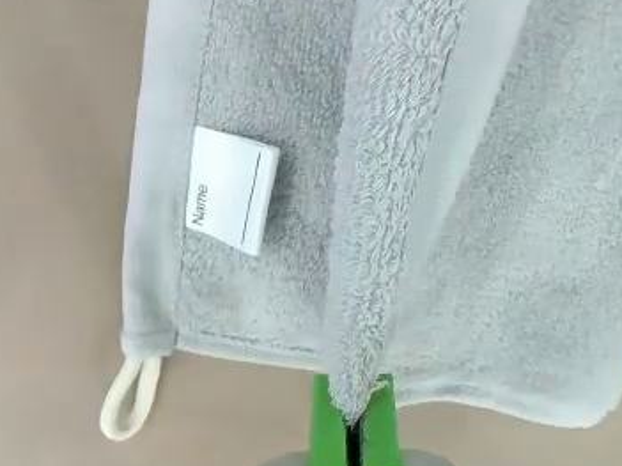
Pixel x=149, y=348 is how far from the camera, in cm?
20.3 centimetres.
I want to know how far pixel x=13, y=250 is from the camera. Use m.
0.193 metres.
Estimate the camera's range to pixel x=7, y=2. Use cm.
16.4 centimetres.
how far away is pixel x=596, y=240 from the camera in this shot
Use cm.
18.8 centimetres.
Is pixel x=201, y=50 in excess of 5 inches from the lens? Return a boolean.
True
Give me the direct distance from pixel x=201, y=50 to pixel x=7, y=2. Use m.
0.060 metres.
